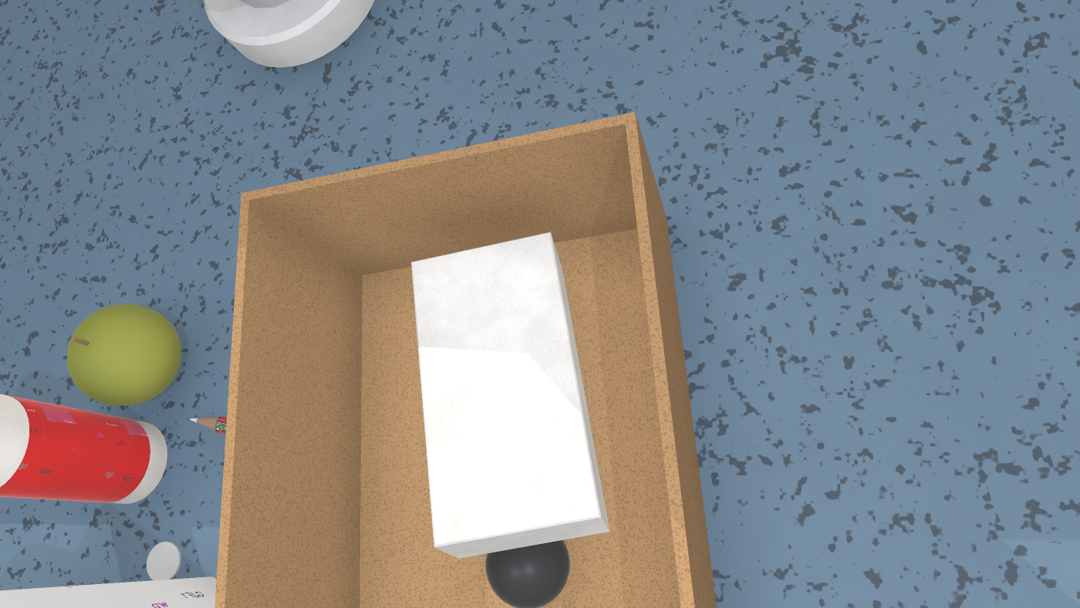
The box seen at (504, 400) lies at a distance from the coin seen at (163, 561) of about 26.7 centimeters.
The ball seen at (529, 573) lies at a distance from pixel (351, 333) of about 18.4 centimeters.
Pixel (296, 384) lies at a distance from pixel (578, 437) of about 15.5 centimeters.
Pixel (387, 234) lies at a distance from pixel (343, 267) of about 5.1 centimeters.
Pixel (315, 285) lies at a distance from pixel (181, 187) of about 19.8 centimeters.
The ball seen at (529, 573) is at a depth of 36.5 centimeters.
